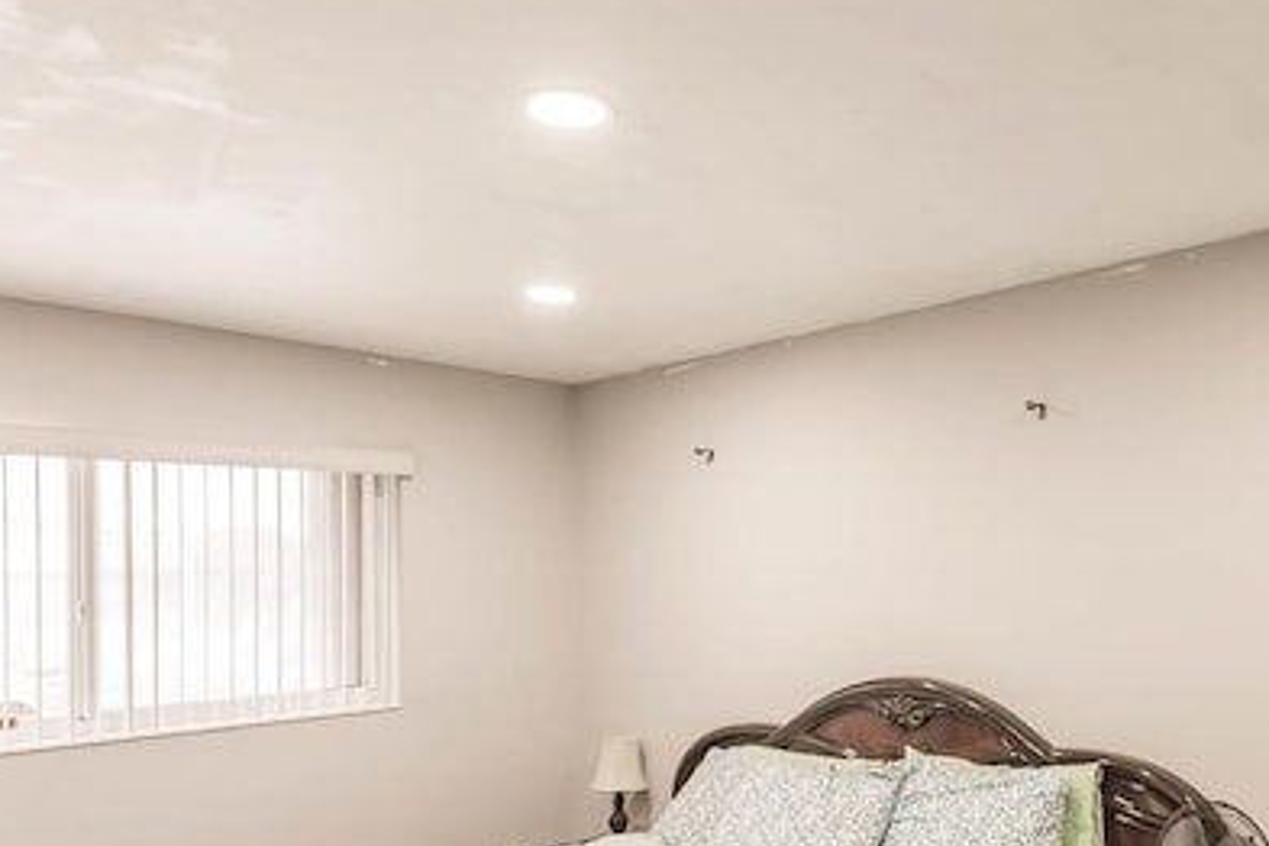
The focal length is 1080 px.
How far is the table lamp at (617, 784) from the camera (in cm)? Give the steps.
Opposite edges: (616, 736), (624, 833)
Physical span ≈ 38.5 cm
Span in the image = sqrt((624 - 616)^2 + (833 - 736)^2) = 97 px
Distance = focal length * physical span / span in the image = 1080 * 38.5 / 97 = 428.7 cm
